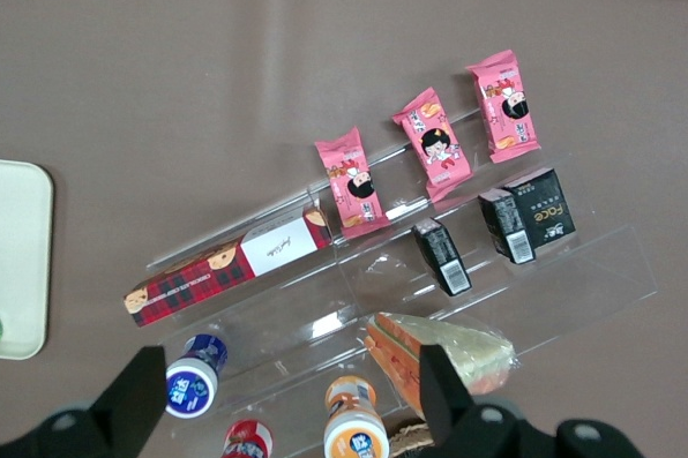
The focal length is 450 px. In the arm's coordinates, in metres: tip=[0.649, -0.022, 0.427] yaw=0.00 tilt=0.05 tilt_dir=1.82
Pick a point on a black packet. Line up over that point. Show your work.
Black packet: at (433, 238)
Spot straight below the gripper: (321, 222)
Error right in the picture ≈ 0.113 m
Error up in the picture ≈ -0.013 m
Picture right, in the arm's axes = (cos(yaw), sin(yaw)) = (cos(0.00), sin(0.00)) = (1.000, 0.000)
Picture up, in the arm's axes = (-sin(yaw), cos(yaw)) = (0.000, 1.000)
Move = error right × picture right + error up × picture up = 0.113 × (1.000, 0.000) + (-0.013) × (0.000, 1.000) = (0.113, -0.013) m
New position = tip + move = (0.649, -0.022) + (0.113, -0.013) = (0.762, -0.035) m
Distance to move = √(0.113² + (-0.013)²) = 0.114 m
Lined up to begin with (within 0.02 m)? 0.114 ≥ 0.02, so no
